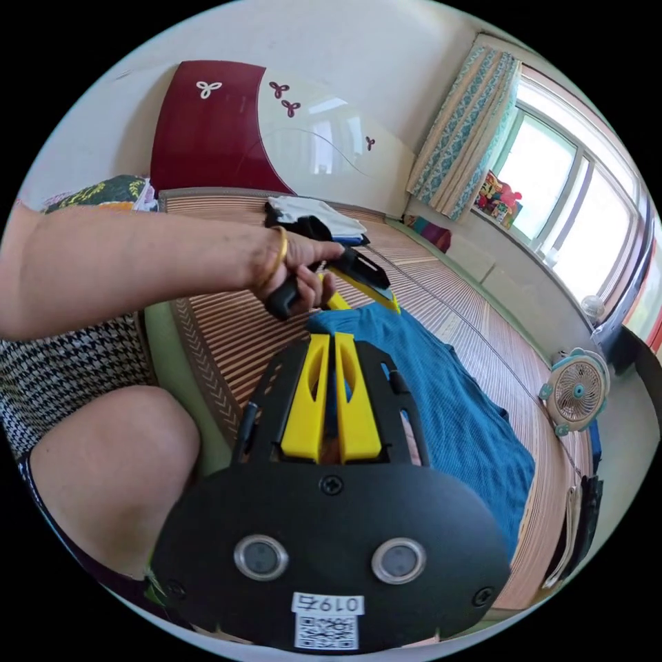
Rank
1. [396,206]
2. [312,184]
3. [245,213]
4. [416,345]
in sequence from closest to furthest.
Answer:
[416,345] → [245,213] → [312,184] → [396,206]

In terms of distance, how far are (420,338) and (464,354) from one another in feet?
0.735

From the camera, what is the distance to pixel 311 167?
0.953 metres

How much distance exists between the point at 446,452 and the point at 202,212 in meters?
1.140

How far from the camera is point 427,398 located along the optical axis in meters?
0.370

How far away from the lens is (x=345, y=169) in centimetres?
111.4

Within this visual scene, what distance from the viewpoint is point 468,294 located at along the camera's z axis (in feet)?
3.689

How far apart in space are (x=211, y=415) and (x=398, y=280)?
790 mm

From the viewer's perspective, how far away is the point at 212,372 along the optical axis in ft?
0.956

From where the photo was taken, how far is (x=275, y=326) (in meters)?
0.389

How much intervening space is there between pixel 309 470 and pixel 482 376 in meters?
0.692

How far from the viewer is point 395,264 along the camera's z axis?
911 mm

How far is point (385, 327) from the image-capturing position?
447 mm

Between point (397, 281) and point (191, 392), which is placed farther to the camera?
point (397, 281)

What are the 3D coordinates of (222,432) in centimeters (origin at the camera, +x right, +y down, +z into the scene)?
(-17.0, 14.9, 24.6)

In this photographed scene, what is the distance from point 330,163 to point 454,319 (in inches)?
49.04

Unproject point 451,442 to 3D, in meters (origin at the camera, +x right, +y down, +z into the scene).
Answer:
(0.239, 0.218, 0.313)

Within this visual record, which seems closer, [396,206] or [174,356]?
[174,356]

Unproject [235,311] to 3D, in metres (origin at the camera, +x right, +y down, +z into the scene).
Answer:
(-0.208, -0.049, 0.381)

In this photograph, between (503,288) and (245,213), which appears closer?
(245,213)

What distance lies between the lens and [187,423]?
0.228 metres

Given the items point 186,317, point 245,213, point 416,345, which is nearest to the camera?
point 186,317

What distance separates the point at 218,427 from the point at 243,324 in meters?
0.203
